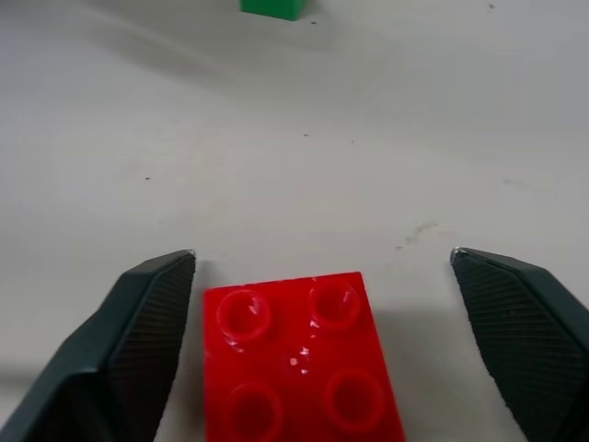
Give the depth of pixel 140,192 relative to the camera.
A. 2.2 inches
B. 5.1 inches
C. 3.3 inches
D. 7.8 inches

B. 5.1 inches

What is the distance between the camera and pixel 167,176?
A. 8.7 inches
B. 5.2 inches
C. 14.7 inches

B. 5.2 inches

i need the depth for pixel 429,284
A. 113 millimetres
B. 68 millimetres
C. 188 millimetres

A. 113 millimetres

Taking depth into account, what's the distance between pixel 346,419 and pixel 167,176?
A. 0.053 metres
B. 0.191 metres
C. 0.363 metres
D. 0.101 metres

D. 0.101 metres

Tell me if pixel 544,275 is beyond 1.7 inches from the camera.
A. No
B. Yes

B. Yes

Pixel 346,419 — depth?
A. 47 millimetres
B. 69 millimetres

B. 69 millimetres

